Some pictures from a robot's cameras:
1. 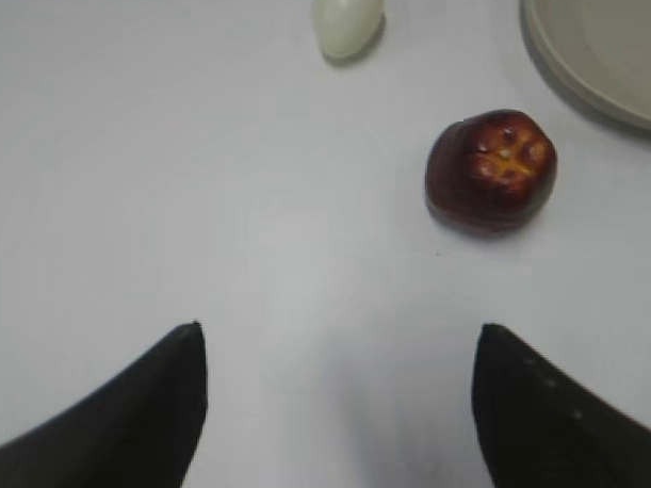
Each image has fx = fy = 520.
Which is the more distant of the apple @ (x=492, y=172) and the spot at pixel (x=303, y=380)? spot at pixel (x=303, y=380)
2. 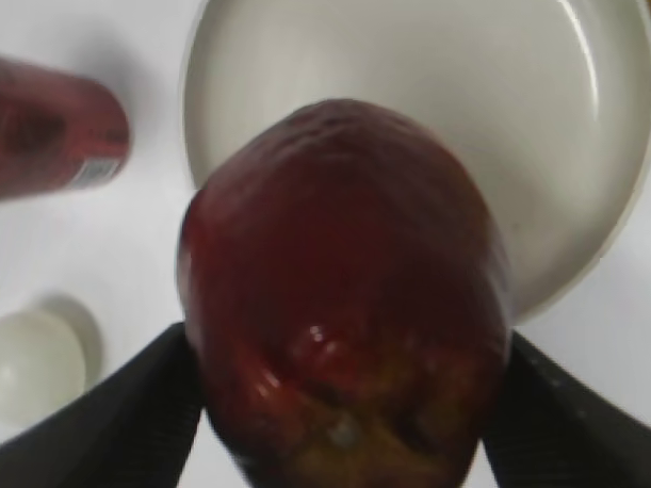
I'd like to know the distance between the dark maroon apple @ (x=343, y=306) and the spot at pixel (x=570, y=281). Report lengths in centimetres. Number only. 17.7
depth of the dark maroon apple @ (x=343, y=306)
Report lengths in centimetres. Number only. 8.0
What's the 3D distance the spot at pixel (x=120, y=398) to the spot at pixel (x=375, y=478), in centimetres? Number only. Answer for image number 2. 4.2
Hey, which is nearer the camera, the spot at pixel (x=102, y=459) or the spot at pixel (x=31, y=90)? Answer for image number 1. spot at pixel (x=102, y=459)
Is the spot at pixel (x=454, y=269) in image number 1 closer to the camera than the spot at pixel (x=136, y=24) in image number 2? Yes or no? No.
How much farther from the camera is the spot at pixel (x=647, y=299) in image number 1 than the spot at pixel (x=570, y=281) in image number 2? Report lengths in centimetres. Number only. 9.6
